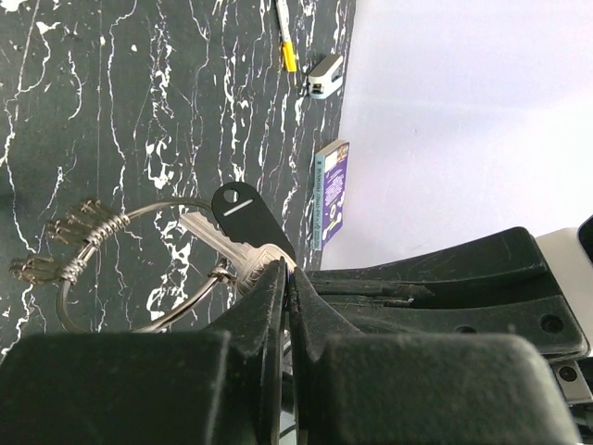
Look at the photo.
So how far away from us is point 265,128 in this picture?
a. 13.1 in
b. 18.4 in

b.

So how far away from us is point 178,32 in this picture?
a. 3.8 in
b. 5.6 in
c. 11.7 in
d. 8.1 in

c.

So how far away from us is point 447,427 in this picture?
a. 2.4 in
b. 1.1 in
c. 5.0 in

b.

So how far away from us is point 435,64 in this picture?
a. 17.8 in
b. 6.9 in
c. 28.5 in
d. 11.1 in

c.

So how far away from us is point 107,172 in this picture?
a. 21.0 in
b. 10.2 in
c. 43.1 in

b.

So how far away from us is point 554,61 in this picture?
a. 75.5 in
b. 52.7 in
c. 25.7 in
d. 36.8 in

c.

